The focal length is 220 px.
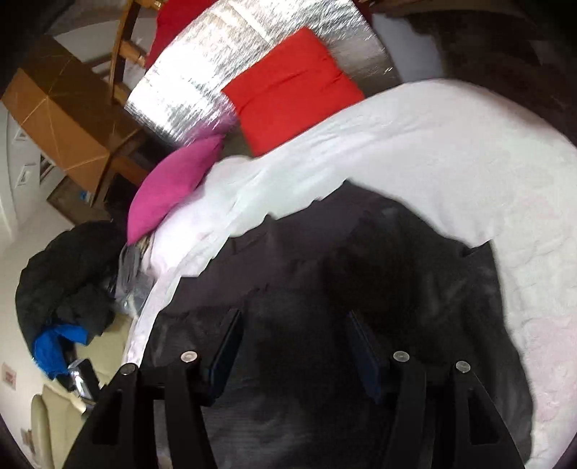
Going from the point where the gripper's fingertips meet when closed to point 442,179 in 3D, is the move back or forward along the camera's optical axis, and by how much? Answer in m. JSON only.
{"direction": "forward", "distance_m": 0.083}

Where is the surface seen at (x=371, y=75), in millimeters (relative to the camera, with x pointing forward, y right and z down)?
(589, 299, -666)

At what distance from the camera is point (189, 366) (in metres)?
0.067

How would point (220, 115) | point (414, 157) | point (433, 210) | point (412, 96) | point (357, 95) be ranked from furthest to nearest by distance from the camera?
point (220, 115) → point (357, 95) → point (412, 96) → point (414, 157) → point (433, 210)

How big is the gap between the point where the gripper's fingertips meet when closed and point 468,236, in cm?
18.3

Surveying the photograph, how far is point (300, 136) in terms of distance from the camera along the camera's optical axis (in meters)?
0.537

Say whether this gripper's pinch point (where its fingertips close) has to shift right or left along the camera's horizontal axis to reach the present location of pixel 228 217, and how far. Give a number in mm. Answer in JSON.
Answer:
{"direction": "left", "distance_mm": 157}

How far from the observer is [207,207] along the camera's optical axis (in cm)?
57.8

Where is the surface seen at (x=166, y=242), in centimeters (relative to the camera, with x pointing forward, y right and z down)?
(65.8, -41.9, -3.5)

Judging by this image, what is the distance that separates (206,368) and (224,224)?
1.556 feet

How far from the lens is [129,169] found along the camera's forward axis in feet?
2.453

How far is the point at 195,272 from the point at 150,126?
2.770 ft

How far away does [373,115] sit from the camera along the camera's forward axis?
1.262 feet

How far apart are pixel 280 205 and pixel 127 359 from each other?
76.1 centimetres

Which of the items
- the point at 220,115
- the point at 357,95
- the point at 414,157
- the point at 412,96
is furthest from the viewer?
the point at 220,115

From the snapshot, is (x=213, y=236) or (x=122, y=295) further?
(x=122, y=295)

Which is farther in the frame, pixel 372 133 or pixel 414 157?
pixel 372 133

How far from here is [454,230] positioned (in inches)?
7.12

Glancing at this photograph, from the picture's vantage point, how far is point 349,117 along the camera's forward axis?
43.8cm

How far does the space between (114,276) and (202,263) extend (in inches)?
20.84

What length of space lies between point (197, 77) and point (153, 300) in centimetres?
87.3

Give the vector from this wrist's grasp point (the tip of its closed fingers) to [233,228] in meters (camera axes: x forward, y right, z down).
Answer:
(0.332, -0.125, -0.090)

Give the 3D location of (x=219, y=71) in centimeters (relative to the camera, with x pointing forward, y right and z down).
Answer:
(61.9, -28.5, -71.4)

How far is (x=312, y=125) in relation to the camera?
0.571 m

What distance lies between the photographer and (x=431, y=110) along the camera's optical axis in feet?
0.930

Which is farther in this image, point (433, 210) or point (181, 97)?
point (181, 97)

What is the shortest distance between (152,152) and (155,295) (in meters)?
0.705
